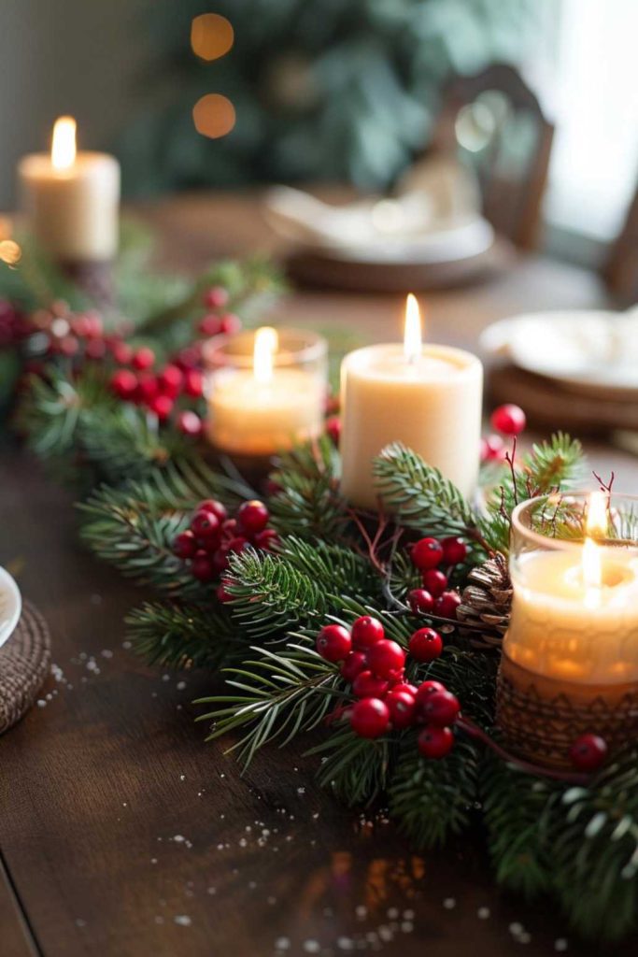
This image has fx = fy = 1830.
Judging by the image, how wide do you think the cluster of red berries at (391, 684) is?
roughly 2.2 inches

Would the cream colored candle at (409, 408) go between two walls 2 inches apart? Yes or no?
no

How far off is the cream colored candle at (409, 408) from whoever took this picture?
About 38.2 inches from the camera.

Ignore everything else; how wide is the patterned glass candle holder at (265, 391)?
It's about 3.5 inches across.

